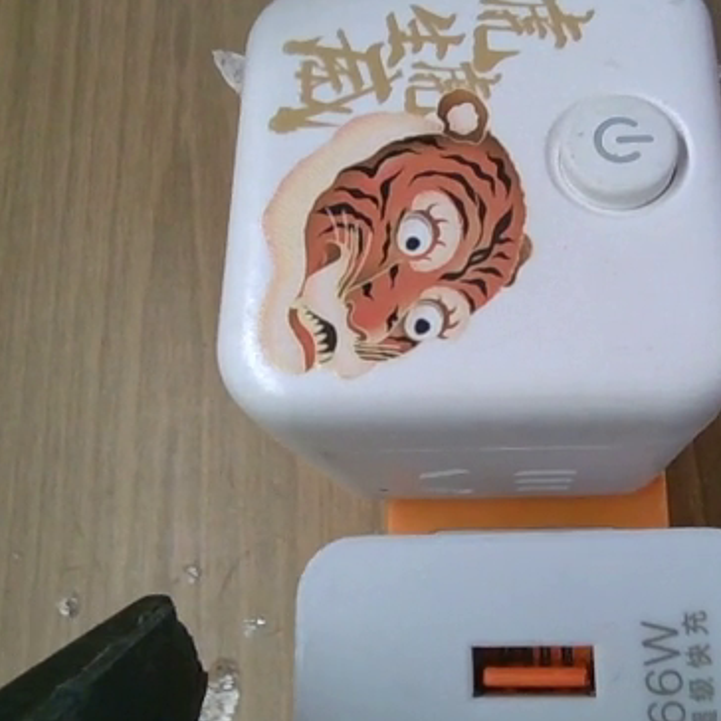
Suppose a fan blew on the plug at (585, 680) from the side that faces the centre of the picture. Which way would it get pushed, right or left? Answer: right
Swiping on a touchscreen showing this image from the tiger-sticker gadget straight over to the power button at (615, 145), would the swipe go left or right? Answer: right
Reading the image line by line, starting at the top like a page of text, which of the plug or the power button at (615, 145) comes earlier? Answer: the power button
Hauling the tiger-sticker gadget over to the plug, which side of the tiger-sticker gadget is the leading side, left or right? Answer: right
